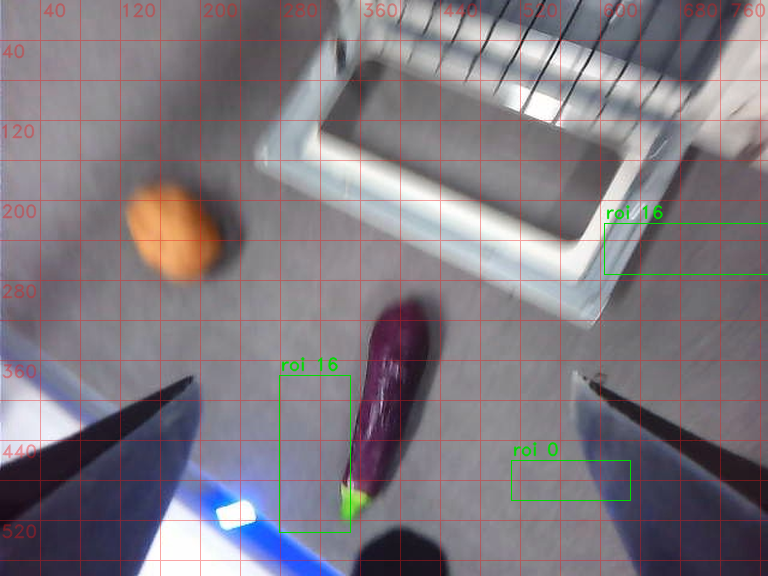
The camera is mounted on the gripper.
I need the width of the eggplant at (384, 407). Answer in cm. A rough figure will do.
4 centimeters

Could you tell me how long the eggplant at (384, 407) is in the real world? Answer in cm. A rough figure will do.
15 centimeters

